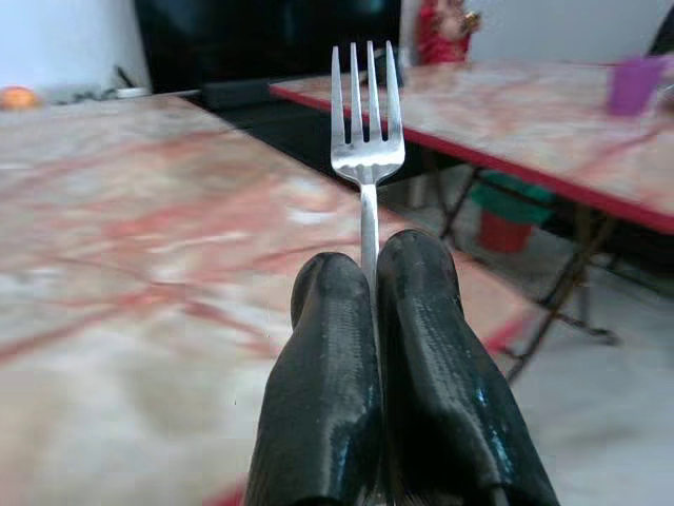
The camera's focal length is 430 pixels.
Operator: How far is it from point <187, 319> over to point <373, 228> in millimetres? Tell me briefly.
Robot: Straight-line distance, point <187, 319> to point <373, 228>: 182 millimeters.
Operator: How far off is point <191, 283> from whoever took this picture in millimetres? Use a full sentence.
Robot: The z-distance from the camera to point <191, 283> is 292 millimeters.
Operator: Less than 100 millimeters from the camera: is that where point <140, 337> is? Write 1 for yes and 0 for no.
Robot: 0
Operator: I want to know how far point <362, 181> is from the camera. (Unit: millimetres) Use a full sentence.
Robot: The estimated depth of point <362, 181> from the camera is 134 millimeters.
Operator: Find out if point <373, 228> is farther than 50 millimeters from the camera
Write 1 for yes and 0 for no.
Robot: 1
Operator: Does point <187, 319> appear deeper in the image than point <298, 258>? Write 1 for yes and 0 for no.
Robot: 0
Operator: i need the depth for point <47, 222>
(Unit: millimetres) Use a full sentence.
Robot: Seen from the camera, point <47, 222> lies at a depth of 377 millimeters.
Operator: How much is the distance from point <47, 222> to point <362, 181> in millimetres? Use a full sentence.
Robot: Between point <47, 222> and point <362, 181>, the distance is 365 millimeters.
